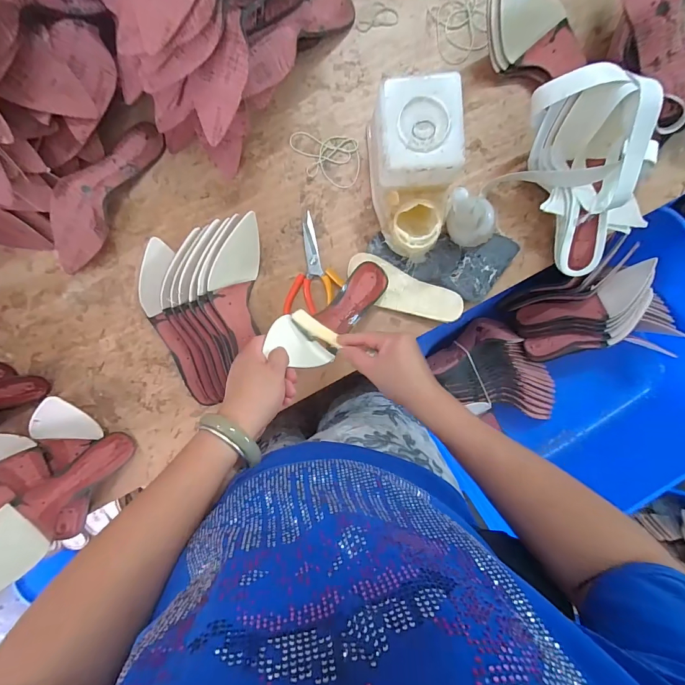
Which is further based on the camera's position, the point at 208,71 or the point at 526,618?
the point at 208,71

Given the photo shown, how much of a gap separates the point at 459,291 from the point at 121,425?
1.890ft

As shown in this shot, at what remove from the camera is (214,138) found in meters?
0.48

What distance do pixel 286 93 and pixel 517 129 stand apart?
0.36 metres

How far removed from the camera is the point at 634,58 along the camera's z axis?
1.654ft

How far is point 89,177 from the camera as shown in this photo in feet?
1.76

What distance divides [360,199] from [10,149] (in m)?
0.48

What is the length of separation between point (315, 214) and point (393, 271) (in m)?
0.15

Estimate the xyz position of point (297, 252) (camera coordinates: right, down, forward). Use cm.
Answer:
(-7.0, -14.1, 58.9)

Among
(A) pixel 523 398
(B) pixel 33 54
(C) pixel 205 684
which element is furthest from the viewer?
(A) pixel 523 398

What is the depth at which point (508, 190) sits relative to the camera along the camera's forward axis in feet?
1.91

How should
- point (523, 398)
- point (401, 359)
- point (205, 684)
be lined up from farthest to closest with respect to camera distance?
1. point (523, 398)
2. point (401, 359)
3. point (205, 684)

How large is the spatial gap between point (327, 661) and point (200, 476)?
19.7 cm

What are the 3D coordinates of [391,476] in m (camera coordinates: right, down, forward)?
(0.044, 0.122, 0.343)

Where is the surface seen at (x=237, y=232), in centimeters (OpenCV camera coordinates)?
(-14.3, -15.1, 51.7)

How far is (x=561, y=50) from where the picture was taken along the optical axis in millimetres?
535

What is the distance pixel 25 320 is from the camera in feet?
1.96

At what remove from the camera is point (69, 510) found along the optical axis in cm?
58.6

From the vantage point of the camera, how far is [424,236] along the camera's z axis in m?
0.55

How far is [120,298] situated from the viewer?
1.959ft

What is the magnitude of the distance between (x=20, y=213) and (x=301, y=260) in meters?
0.40

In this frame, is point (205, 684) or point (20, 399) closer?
point (205, 684)

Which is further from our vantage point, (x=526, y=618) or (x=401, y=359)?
(x=401, y=359)
